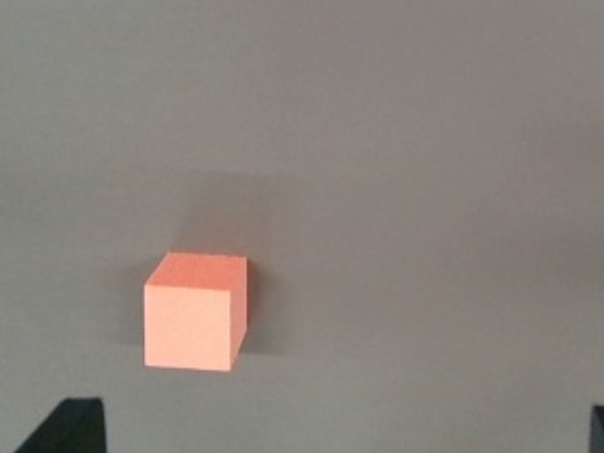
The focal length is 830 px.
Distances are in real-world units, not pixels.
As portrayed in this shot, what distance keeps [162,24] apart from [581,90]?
299mm

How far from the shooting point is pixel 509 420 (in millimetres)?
667

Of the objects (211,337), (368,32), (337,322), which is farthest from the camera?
(337,322)

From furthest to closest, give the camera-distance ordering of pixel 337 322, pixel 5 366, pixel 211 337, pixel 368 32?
pixel 5 366
pixel 337 322
pixel 211 337
pixel 368 32

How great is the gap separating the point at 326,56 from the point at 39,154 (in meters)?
0.224

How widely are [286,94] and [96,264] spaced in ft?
0.653

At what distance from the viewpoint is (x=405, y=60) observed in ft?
1.861

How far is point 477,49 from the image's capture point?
558mm

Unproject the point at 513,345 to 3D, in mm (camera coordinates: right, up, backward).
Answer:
(165, -92, -641)

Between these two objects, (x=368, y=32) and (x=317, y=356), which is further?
(x=317, y=356)

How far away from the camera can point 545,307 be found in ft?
2.053

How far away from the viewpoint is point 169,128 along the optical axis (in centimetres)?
60.8

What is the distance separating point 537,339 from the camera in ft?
2.089

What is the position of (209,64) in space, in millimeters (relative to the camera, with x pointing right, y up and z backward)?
(-65, 115, -586)

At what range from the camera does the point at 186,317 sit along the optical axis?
1.957 feet

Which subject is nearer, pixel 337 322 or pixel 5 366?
pixel 337 322

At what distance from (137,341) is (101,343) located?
1.13 inches

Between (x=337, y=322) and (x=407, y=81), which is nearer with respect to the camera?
(x=407, y=81)

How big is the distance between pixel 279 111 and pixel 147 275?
16.6cm

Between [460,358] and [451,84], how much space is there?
21.9 cm

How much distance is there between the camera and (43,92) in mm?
609

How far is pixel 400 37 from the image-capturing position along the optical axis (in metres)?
0.561

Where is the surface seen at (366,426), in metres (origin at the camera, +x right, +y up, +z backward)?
(0.054, -0.159, -0.684)
